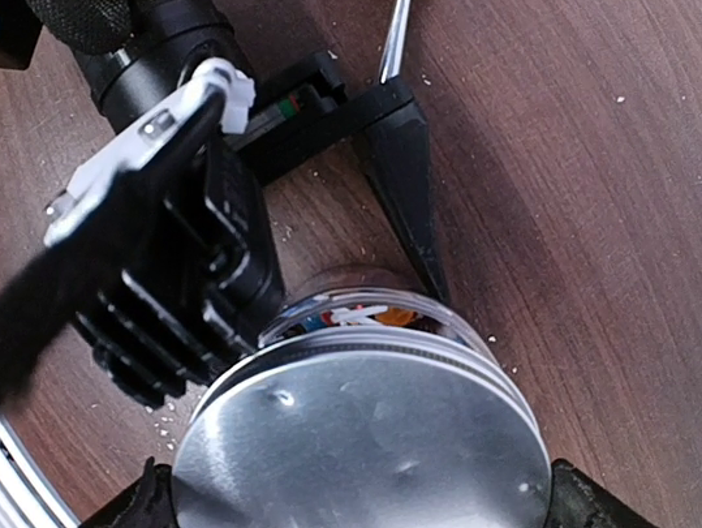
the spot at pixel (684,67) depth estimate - 20.2 cm
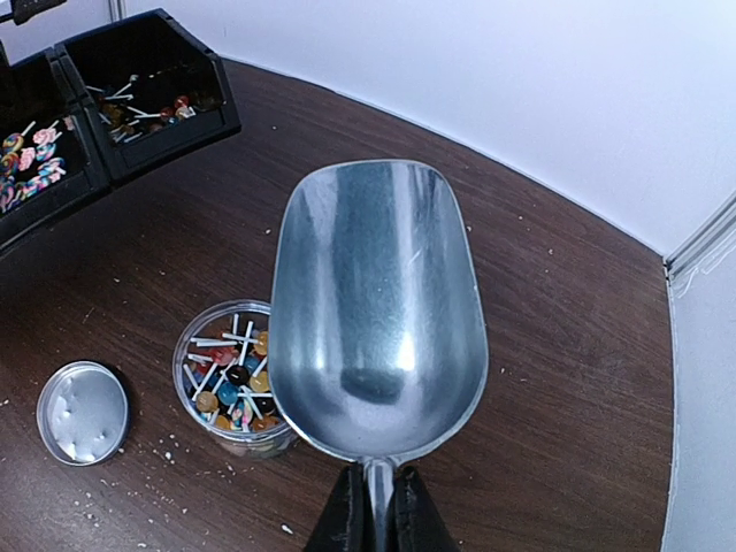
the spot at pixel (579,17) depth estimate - 36.0 cm
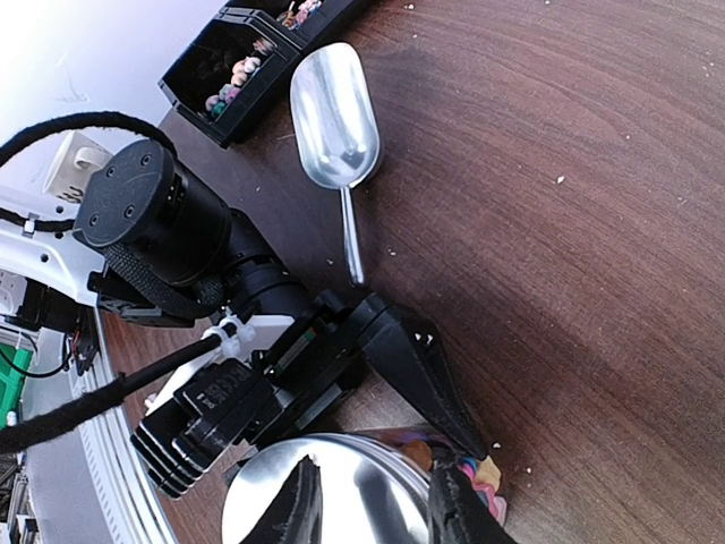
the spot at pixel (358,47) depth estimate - 33.7 cm
